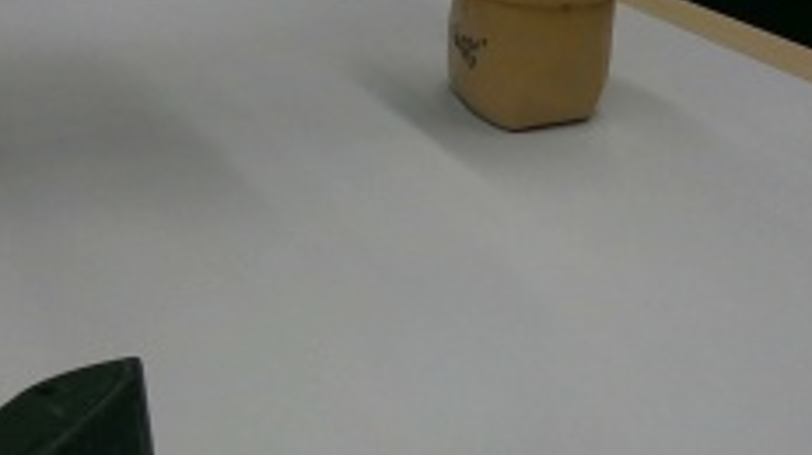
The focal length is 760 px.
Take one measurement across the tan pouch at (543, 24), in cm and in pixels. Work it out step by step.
True size ~ 7.3 cm
Edge pixels: (451, 14), (611, 32)
Apparent size = sqrt((611 - 451)**2 + (32 - 14)**2) = 161 px
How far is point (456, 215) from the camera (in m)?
0.30
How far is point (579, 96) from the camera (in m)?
0.35
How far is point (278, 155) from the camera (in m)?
0.33
